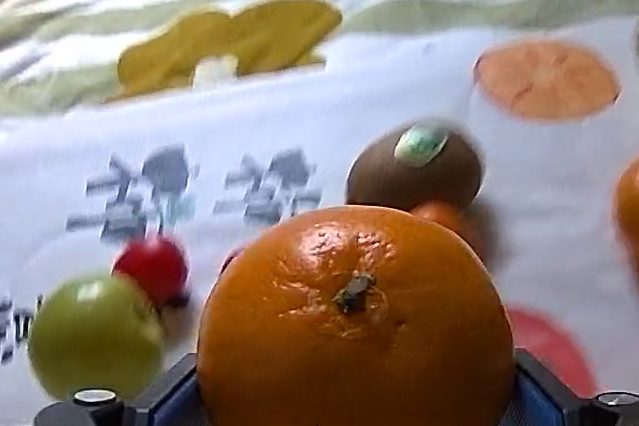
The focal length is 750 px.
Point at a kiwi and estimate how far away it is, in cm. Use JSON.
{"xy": [423, 161], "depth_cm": 32.6}
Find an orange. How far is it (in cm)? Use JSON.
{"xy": [357, 351], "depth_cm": 11.2}
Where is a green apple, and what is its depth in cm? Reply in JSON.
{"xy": [96, 328], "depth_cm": 26.2}
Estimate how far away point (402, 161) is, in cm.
32.7
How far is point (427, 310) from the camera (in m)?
0.116
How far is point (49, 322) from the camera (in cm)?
26.2
